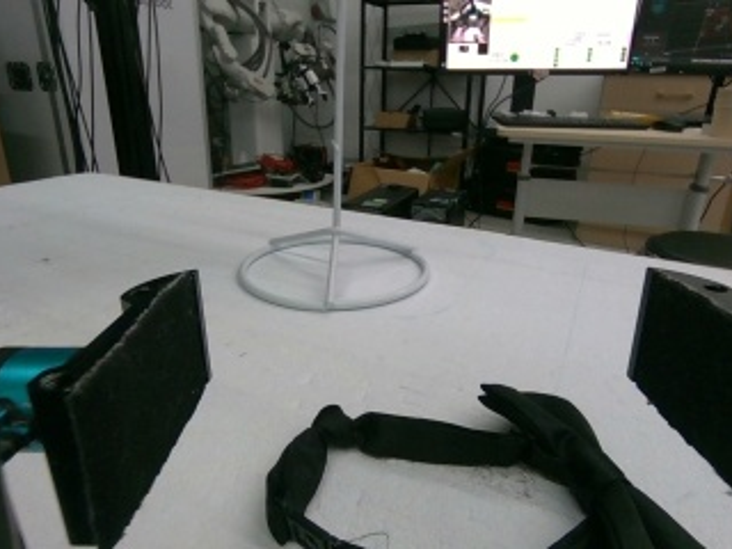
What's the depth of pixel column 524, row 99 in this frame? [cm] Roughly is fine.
176 centimeters

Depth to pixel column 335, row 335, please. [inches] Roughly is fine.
11 inches

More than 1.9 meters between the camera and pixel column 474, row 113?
yep

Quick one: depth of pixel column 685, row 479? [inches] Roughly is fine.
7 inches

